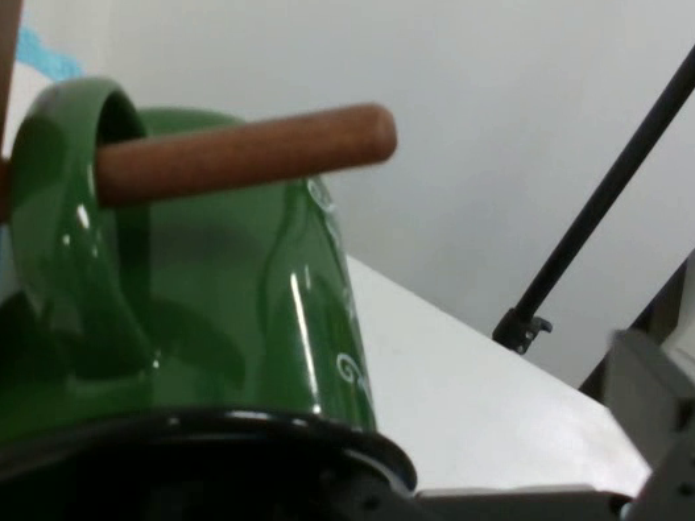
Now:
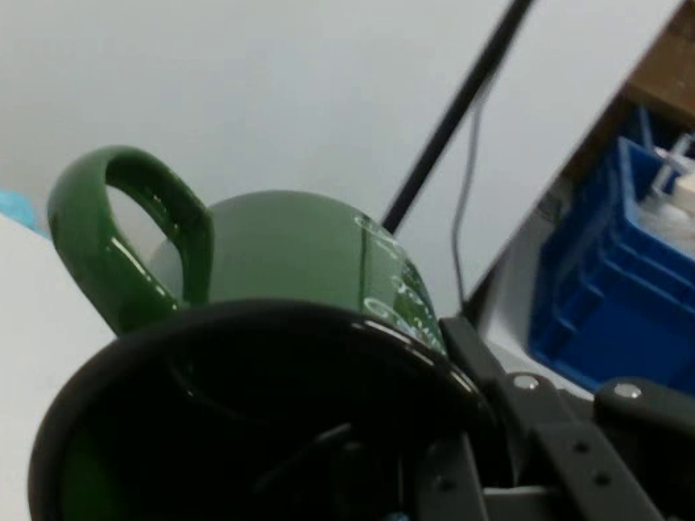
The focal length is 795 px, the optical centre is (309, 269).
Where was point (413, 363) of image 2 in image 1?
moved
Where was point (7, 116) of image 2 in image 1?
[169, 69]
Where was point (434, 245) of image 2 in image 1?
[640, 207]
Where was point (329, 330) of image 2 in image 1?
moved
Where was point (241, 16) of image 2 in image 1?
out of view
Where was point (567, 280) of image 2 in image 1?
out of view
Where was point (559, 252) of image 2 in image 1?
out of view
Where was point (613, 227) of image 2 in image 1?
out of view
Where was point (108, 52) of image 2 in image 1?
out of view
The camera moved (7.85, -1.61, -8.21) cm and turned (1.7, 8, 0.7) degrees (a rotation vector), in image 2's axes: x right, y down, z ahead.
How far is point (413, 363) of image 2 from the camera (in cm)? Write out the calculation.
Same point in image 1: it moved, so can't triangulate
Depth by eye ≈ 13.2 cm
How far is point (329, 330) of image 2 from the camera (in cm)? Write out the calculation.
Same point in image 1: it moved, so can't triangulate
Depth by eye ≈ 12.9 cm
